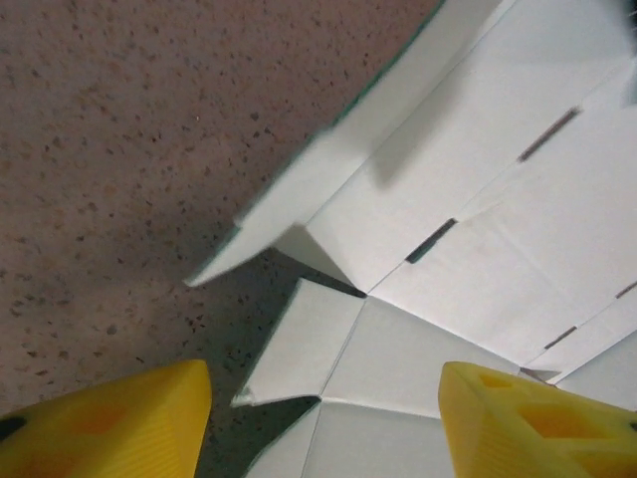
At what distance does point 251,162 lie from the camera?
0.586 feet

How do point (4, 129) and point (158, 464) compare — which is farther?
point (4, 129)

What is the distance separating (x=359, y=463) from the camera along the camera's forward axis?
140 mm

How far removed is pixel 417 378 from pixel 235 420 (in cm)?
7.6

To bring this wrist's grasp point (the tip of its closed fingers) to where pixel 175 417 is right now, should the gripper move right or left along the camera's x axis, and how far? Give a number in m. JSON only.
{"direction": "left", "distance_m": 0.029}

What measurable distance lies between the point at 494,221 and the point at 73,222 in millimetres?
145

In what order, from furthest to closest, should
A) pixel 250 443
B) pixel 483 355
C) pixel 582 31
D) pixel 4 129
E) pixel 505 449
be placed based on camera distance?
1. pixel 483 355
2. pixel 250 443
3. pixel 4 129
4. pixel 582 31
5. pixel 505 449

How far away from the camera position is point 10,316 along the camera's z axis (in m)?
0.120

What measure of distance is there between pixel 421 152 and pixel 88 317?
12.1 centimetres

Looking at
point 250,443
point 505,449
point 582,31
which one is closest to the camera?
point 505,449

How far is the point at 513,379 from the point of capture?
3.08 inches

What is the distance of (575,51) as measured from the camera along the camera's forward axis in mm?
95

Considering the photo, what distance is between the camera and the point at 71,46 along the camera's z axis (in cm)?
14.2

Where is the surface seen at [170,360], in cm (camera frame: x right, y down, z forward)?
(-5.6, 4.6, 14.5)

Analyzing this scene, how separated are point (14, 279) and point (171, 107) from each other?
0.086 metres

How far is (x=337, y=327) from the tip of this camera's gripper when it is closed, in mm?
36

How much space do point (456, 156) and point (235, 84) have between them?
0.117 metres

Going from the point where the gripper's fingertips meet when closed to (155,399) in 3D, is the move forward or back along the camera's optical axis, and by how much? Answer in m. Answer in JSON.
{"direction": "back", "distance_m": 0.023}

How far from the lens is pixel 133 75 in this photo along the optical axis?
0.153m

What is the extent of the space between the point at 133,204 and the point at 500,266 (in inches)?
5.59

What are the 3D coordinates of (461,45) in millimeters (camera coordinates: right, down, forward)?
(31, -42, 84)

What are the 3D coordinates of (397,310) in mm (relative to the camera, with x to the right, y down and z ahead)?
(29, 27, 144)

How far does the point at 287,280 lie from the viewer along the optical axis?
0.180 metres

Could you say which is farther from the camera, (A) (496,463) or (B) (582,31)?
(B) (582,31)

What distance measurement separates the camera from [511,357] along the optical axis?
0.205 meters

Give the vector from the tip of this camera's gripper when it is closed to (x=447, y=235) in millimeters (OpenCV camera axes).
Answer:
(41, -35, 35)

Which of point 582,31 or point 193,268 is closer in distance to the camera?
point 582,31
